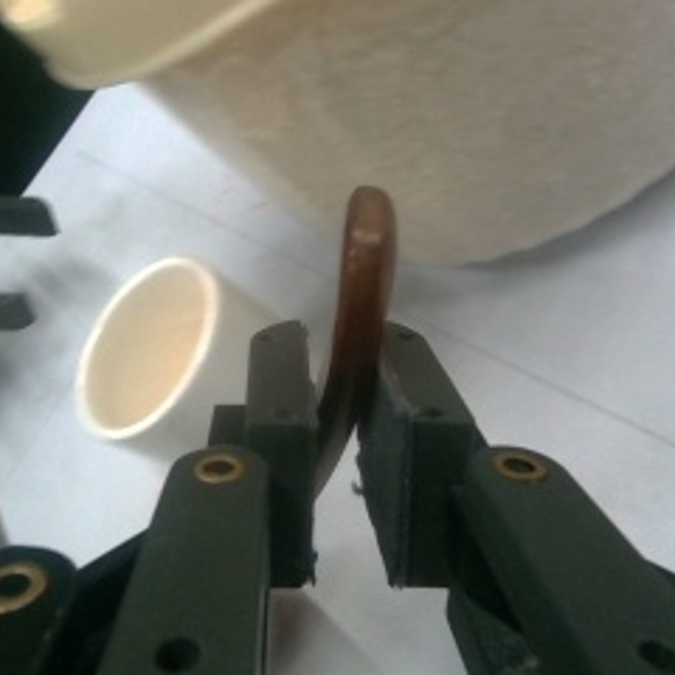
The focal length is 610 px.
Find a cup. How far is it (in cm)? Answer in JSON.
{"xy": [147, 350], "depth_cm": 21.6}
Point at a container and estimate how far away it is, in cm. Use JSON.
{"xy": [468, 113], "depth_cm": 13.2}
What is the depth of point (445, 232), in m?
0.172
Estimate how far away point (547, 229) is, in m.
0.169
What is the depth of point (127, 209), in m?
0.391
